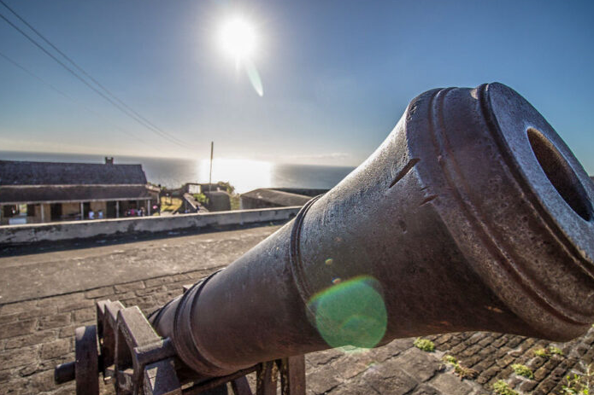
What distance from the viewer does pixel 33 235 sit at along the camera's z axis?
7.03 metres

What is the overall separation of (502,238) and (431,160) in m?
0.22

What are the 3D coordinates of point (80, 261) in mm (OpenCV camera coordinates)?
(-4180, 1245, 6078)

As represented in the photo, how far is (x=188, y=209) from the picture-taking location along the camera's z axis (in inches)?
1076

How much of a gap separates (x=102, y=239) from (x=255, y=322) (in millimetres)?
7695

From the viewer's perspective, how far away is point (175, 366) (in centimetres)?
202

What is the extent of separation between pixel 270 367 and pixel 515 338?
4.10 m

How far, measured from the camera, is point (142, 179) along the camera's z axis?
28921 mm

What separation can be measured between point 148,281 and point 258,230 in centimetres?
403

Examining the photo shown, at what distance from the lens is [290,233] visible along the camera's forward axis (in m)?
1.24

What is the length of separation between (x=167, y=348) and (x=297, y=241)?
1.41 m

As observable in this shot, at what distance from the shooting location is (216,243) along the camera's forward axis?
25.0 feet

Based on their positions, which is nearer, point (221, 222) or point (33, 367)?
point (33, 367)

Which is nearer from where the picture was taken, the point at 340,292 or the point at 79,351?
the point at 340,292

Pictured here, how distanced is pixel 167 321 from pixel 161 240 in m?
6.10

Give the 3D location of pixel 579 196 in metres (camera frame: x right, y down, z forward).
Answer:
(0.86, 0.00, 0.92)

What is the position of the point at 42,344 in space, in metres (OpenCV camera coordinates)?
(-2.93, 1.70, 3.62)

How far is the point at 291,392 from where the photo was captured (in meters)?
2.19

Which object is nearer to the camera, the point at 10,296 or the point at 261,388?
the point at 261,388

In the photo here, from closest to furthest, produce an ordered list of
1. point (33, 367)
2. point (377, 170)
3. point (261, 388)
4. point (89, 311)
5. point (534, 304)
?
point (534, 304) < point (377, 170) < point (261, 388) < point (33, 367) < point (89, 311)

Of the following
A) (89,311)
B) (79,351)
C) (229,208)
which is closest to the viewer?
(79,351)

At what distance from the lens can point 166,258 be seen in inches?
253

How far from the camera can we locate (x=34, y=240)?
703 centimetres
